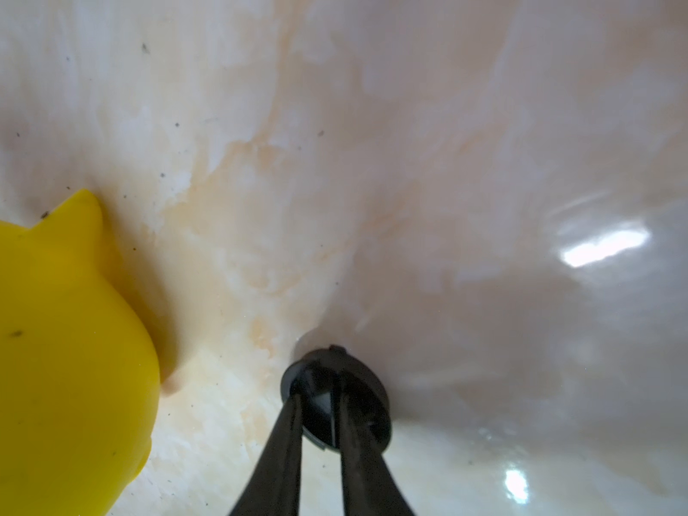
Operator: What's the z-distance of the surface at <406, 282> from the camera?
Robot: Approximately 77 mm
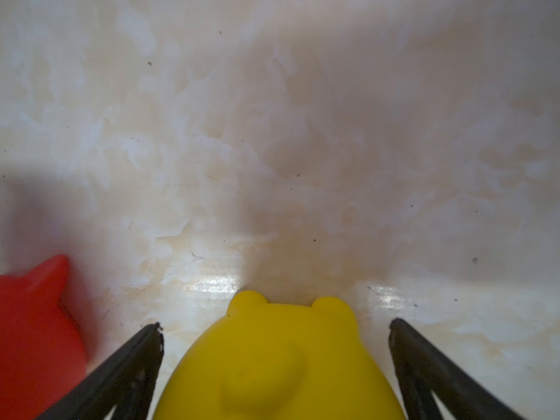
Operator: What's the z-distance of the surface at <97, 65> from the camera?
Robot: Approximately 128 mm
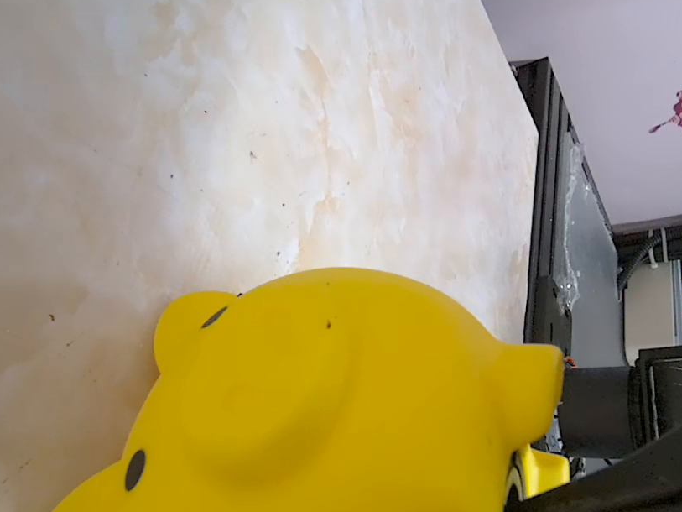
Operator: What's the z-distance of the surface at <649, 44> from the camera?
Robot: Approximately 544 mm
